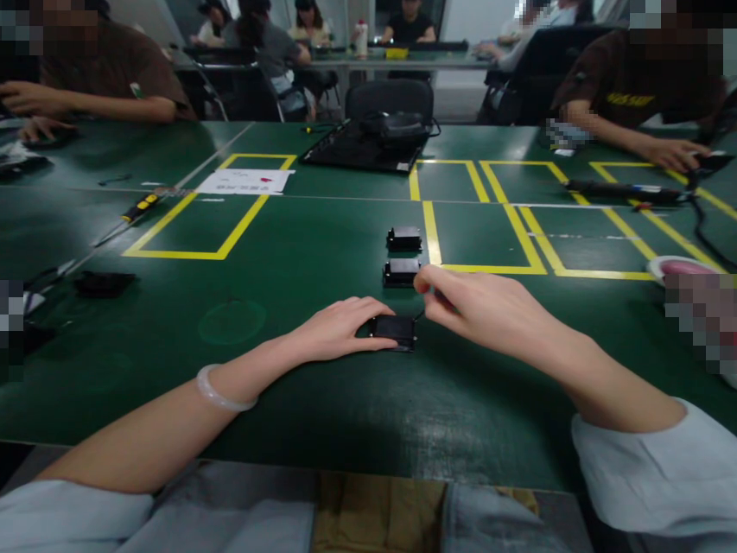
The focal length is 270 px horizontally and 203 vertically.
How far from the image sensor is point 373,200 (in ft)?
2.088

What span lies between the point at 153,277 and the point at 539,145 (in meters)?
1.254

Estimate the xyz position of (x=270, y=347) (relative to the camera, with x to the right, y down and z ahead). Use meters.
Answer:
(-0.103, 0.099, 0.287)

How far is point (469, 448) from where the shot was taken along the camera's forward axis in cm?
26.5

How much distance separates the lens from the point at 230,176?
727mm

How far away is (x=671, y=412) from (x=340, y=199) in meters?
0.638

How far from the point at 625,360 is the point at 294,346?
39.7cm

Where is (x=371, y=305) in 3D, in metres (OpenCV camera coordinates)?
(0.004, 0.049, 0.339)

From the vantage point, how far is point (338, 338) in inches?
11.79

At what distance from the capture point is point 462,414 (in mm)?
286

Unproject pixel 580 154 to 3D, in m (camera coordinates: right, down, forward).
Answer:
(0.630, -0.483, 0.830)

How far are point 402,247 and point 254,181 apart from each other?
487mm

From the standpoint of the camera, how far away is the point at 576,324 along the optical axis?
15.07 inches

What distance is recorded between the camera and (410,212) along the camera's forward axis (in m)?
0.606

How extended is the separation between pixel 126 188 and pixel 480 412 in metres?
0.976

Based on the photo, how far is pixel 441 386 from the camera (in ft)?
1.020

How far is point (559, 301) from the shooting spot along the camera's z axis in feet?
1.364
